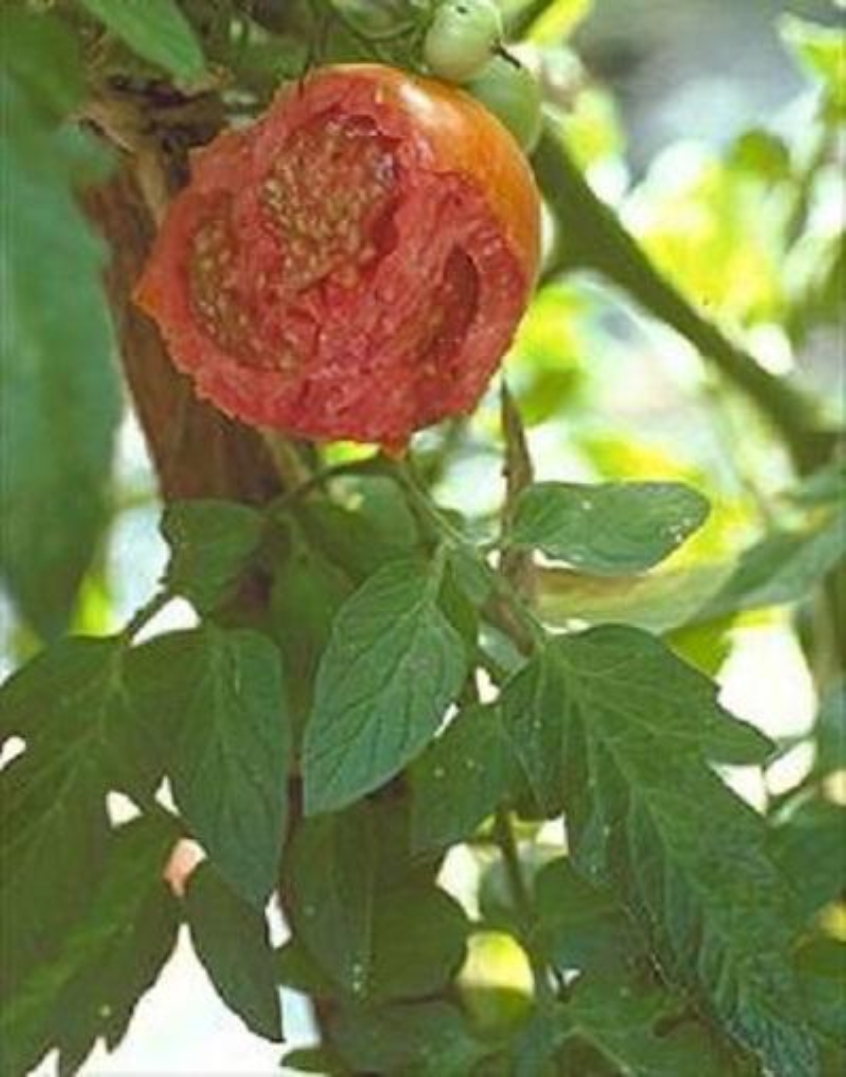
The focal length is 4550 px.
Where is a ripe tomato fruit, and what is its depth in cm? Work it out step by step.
Position in the image: (348, 259)
Endpoints: (183, 369), (514, 145)
Apparent size = sqrt((514 - 183)^2 + (369 - 145)^2) = 400 px
Physical size: about 6.7 cm
Distance = focal length * physical size / apparent size = 4550 * 6.7 / 400 = 76.2 cm
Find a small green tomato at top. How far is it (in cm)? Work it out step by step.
Position in the image: (512, 98)
Endpoints: (490, 60), (535, 145)
Apparent size = sqrt((535 - 490)^2 + (145 - 60)^2) = 96 px
Physical size: about 1.7 cm
Distance = focal length * physical size / apparent size = 4550 * 1.7 / 96 = 80.6 cm
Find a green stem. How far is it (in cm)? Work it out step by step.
Position in the image: (664, 302)
Endpoints: (533, 162), (825, 458)
Apparent size = sqrt((825 - 533)^2 + (458 - 162)^2) = 416 px
Physical size: about 10.0 cm
Distance = focal length * physical size / apparent size = 4550 * 10.0 / 416 = 109.4 cm
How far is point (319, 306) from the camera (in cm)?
76.5
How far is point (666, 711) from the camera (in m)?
0.786
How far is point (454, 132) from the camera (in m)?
0.749
